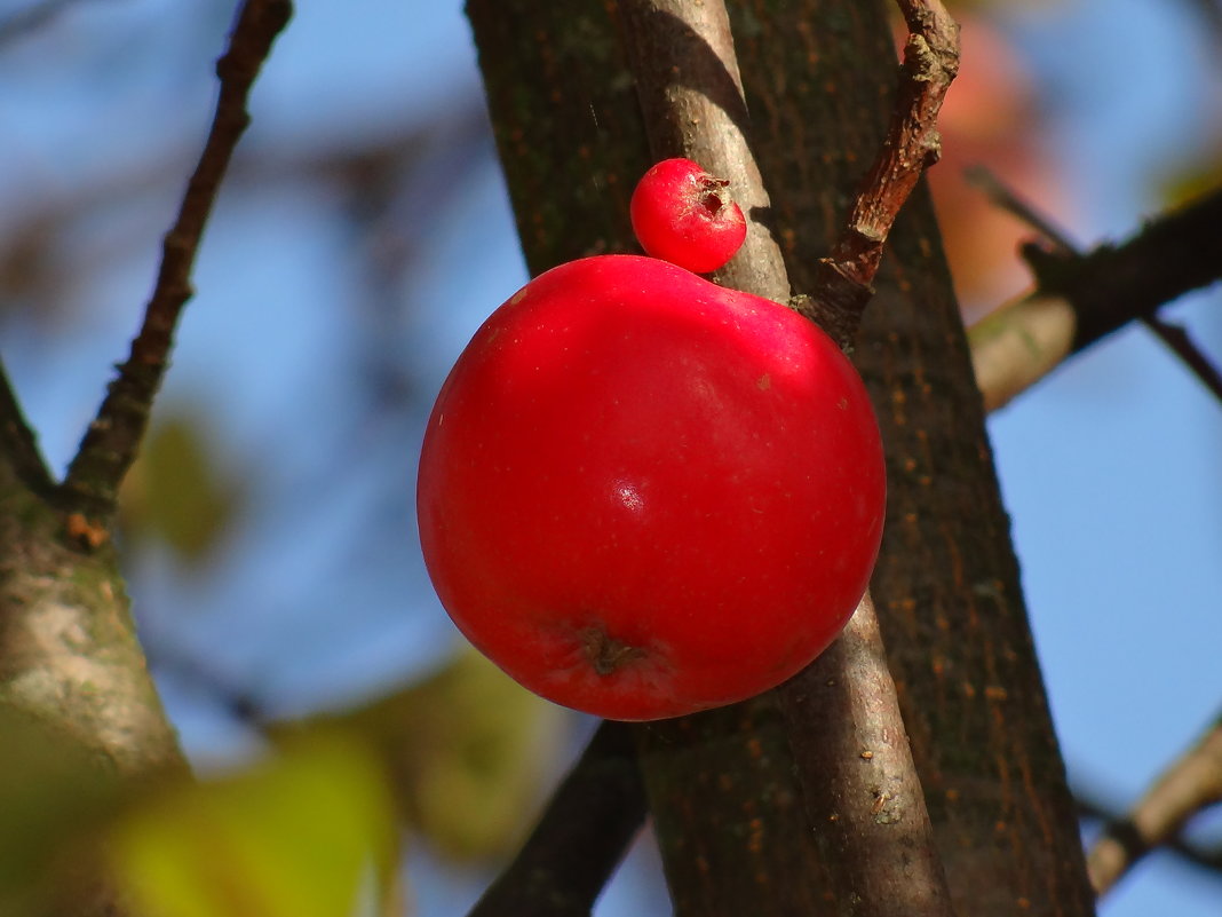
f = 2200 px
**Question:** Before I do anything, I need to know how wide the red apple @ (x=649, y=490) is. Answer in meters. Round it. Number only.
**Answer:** 0.05

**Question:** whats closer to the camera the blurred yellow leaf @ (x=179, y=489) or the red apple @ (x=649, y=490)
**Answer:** red apple

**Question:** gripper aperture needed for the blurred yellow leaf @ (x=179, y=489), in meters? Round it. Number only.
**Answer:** 0.03

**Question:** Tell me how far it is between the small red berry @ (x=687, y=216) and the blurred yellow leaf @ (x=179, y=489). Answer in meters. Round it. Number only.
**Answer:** 0.21

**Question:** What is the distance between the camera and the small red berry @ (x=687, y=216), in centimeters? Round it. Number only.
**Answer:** 26

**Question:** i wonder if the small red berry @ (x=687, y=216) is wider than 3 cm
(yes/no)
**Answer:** No.

